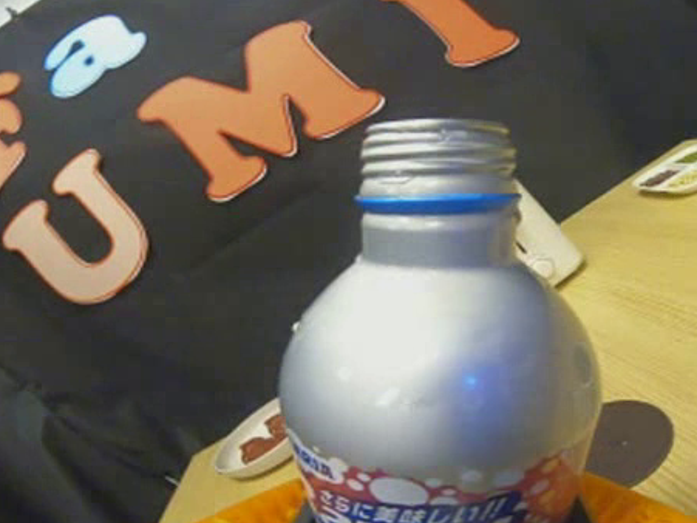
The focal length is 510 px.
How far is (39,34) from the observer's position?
2.227ft

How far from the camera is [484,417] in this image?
0.246ft

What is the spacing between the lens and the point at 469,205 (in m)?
0.082

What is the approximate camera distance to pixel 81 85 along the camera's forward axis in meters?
0.684

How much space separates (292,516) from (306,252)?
624 millimetres

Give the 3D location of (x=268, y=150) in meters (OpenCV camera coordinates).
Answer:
(-0.116, -0.178, 0.694)

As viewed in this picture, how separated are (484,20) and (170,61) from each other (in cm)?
45.8

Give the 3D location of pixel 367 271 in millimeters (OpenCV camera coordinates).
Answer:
(3, 2, 92)

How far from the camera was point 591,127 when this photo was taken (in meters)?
0.652

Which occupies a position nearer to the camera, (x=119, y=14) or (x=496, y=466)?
(x=496, y=466)

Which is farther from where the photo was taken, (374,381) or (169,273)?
(169,273)

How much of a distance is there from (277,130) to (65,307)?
0.474 m

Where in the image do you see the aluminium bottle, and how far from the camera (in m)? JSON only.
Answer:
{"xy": [439, 404], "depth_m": 0.076}

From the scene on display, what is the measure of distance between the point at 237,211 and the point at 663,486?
2.152ft

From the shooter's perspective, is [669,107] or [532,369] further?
[669,107]

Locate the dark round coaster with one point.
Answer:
(632, 440)

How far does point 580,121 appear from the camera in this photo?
652 mm

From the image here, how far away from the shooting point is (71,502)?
682 millimetres

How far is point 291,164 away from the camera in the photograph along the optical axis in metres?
0.701
